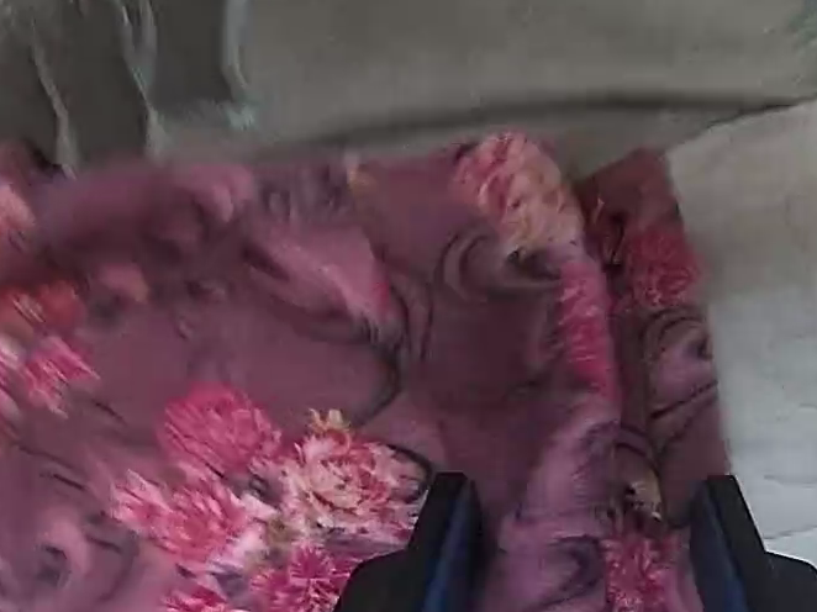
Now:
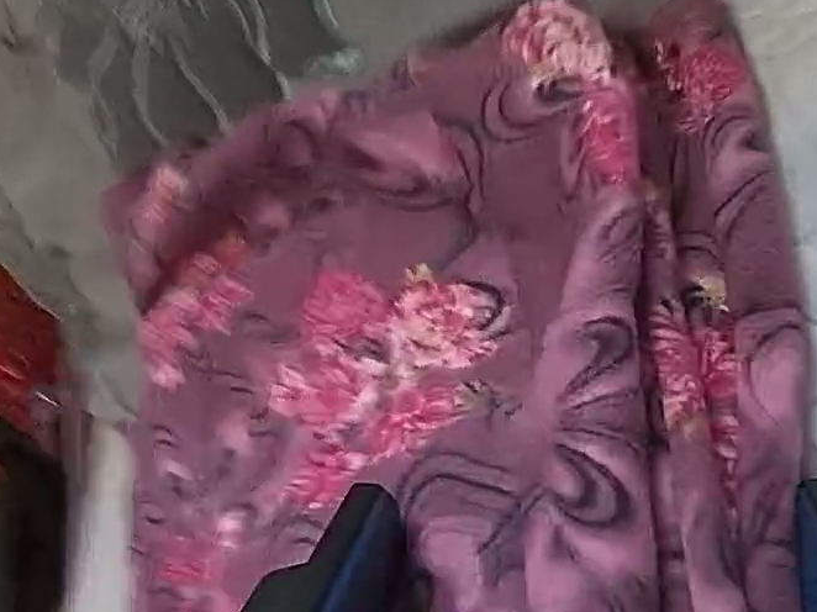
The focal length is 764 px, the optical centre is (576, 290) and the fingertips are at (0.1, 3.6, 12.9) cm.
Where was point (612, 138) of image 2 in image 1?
[595, 337]
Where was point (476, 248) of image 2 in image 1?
[399, 406]
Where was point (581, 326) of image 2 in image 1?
[555, 540]
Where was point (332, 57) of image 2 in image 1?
[220, 107]
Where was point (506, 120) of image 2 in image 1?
[468, 282]
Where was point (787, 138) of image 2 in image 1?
[721, 338]
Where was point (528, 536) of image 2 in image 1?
out of view
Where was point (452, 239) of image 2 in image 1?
[372, 391]
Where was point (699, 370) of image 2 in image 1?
[638, 582]
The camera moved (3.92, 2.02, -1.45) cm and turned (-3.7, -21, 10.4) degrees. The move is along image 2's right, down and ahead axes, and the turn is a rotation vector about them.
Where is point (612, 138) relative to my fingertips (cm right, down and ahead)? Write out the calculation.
In image 1: (595, 337)
Lens distortion: small
Corrected for the turn = (595, 337) rotated by (3.7, 21, -10.4) degrees = (894, 258)
Disparity in x = 894 - 612 = 282 px
Pixels from centre = 894 - 576 = 318 px
Depth = (focal length * move right - pixels from centre * move ahead) / disparity = (764 * 3.92 - 318 * (-1.45)) / 282 = (2994.88 - (-461.1)) / 282 = 3455.98 / 282 = 12.3 cm
Right of the camera = (x - centre x) * depth / focal length = (612 - 576) * 12.3 / 764 = 0.6 cm
Down from the camera = (y - centre y) * depth / focal length = (138 - 290) * 12.3 / 764 = -2.4 cm
From the fingertips = (right, down, depth) - fingertips = (0.6, -2.4, 12.3) - (0.1, 3.6, 12.9) = (0.5, -6.0, -0.6) cm
Would the fingertips close on that exact spot? no
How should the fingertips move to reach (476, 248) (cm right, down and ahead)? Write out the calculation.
In image 1: (399, 406)
Lens distortion: small
Corrected for the turn = (399, 406) rotated by (3.7, 21, -10.4) degrees = (701, 359)
Disparity in x = 701 - 476 = 225 px
Pixels from centre = 701 - 576 = 125 px
Depth = (focal length * move right - pixels from centre * move ahead) / disparity = (764 * 3.92 - 125 * (-1.45)) / 225 = (2994.88 - (-181.25)) / 225 = 3176.13 / 225 = 14.1 cm
Right of the camera = (x - centre x) * depth / focal length = (476 - 576) * 14.1 / 764 = -1.8 cm
Down from the camera = (y - centre y) * depth / focal length = (248 - 290) * 14.1 / 764 = -0.8 cm
From the fingertips = (right, down, depth) - fingertips = (-1.8, -0.8, 14.1) - (0.1, 3.6, 12.9) = (-1.9, -4.4, 1.2) cm
Would the fingertips close on that exact spot? no
